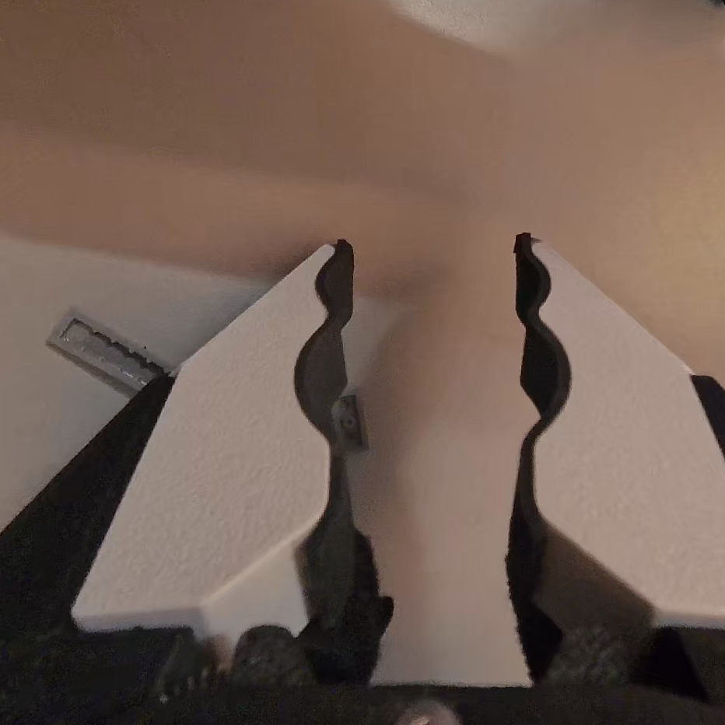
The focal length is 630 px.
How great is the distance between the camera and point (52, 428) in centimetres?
13.8

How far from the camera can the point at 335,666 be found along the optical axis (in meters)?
0.160

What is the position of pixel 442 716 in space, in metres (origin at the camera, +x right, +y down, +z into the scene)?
(0.007, 0.029, 0.054)

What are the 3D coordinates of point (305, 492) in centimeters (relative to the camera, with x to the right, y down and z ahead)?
(-0.6, 1.5, 7.7)

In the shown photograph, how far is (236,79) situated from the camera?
14.5cm

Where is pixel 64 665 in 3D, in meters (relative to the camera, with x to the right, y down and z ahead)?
(-0.026, 0.027, 0.064)

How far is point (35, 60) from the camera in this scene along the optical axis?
0.132 meters

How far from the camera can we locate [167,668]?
0.207ft

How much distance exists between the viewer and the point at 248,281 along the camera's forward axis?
149 millimetres

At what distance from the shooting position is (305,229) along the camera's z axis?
6.02 inches

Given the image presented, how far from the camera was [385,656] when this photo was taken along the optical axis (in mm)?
167

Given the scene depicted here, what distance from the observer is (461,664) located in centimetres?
17.4
